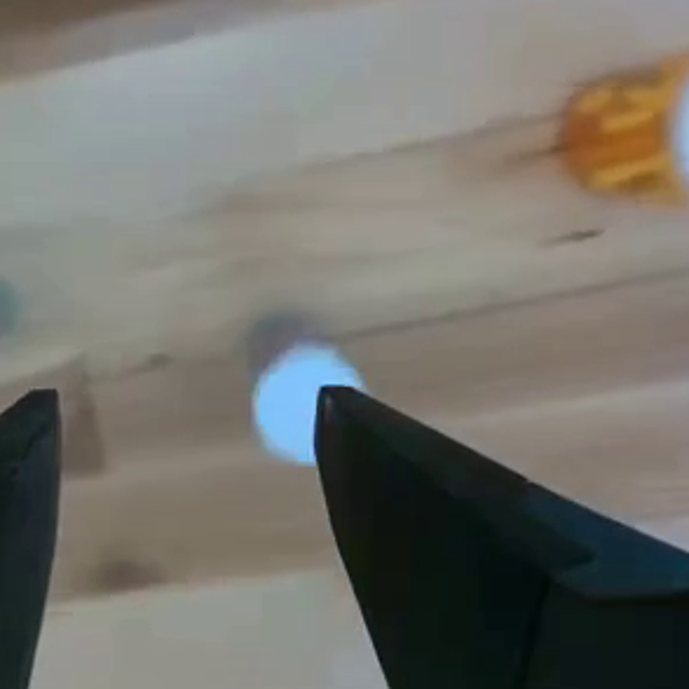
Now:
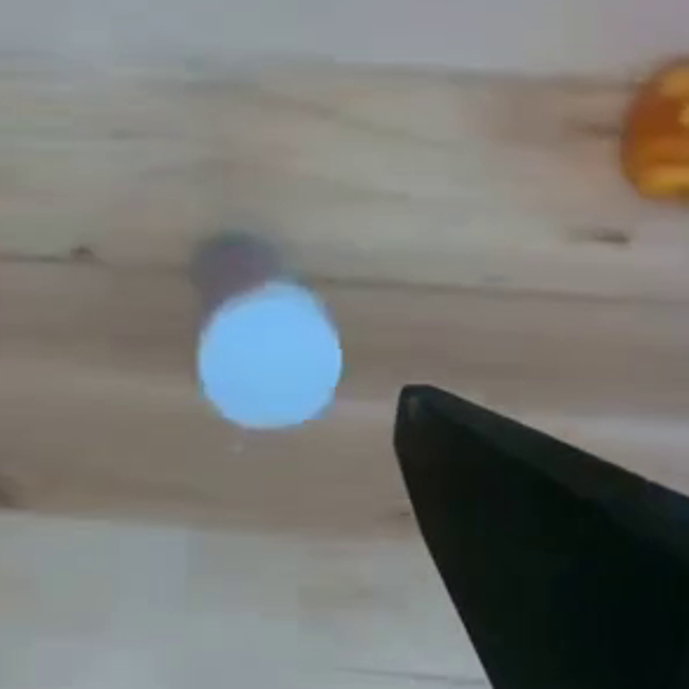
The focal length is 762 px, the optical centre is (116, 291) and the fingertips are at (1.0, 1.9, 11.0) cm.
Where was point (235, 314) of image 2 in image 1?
[271, 379]
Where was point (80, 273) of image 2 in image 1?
[157, 376]
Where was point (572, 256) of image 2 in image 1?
[552, 260]
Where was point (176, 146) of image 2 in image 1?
[205, 260]
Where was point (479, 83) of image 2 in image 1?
[429, 146]
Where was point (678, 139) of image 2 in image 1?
[607, 144]
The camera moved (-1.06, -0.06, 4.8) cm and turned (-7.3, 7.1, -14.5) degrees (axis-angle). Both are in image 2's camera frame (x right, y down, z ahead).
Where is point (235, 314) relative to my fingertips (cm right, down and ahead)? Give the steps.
In image 1: (271, 379)
Lens distortion: small
Without the rotation = (271, 379) rotated by (7.3, -7.1, 14.5) degrees = (160, 305)
Shift in x = 160 - 235 = -75 px
Pixels from centre = 160 - 116 = 44 px
Depth = (focal length × move right - pixels from centre × move ahead) / shift = (762 × (-1.06) - 44 × 4.8) / (-75) = (-807.72 - 211.2) / (-75) = -1018.92 / (-75) = 13.6 cm
Right of the camera = (x - centre x) × depth / focal length = (235 - 116) × 13.6 / 762 = 2.1 cm
Down from the camera = (y - centre y) × depth / focal length = (314 - 291) × 13.6 / 762 = 0.4 cm
Offset = (right, down, depth) - fingertips = (2.1, 0.4, 13.6) - (1.0, 1.9, 11.0) = (1.1, -1.5, 2.6) cm
Between the fingers? no
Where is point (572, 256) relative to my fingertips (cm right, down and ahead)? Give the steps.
In image 1: (552, 260)
Lens distortion: small
Without the rotation = (552, 260) rotated by (7.3, -7.1, 14.5) degrees = (443, 261)
Shift in x = 443 - 572 = -129 px
Pixels from centre = 443 - 116 = 327 px
Depth = (focal length × move right - pixels from centre × move ahead) / shift = (762 × (-1.06) - 327 × 4.8) / (-129) = (-807.72 - 1569.6) / (-129) = -2377.32 / (-129) = 18.4 cm
Right of the camera = (x - centre x) × depth / focal length = (572 - 116) × 18.4 / 762 = 11.0 cm
Down from the camera = (y - centre y) × depth / focal length = (256 - 291) × 18.4 / 762 = -0.8 cm
Offset = (right, down, depth) - fingertips = (11.0, -0.8, 18.4) - (1.0, 1.9, 11.0) = (10.0, -2.7, 7.4) cm
Between the fingers? no
